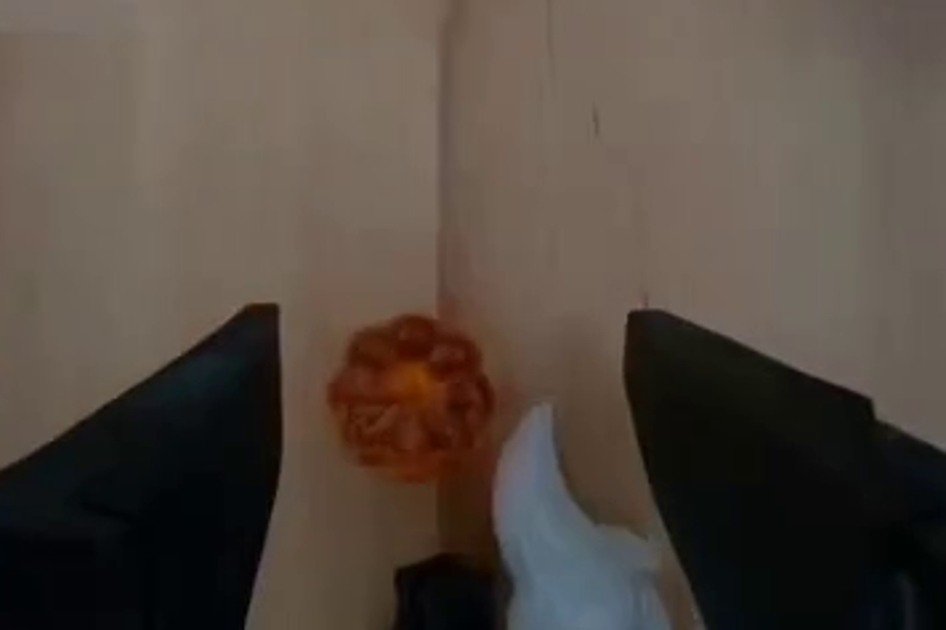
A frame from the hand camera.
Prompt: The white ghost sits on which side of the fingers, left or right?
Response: Right for the white ghost.

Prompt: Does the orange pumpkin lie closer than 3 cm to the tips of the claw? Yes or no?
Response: yes

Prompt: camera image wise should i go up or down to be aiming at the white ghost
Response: Nudge it down.

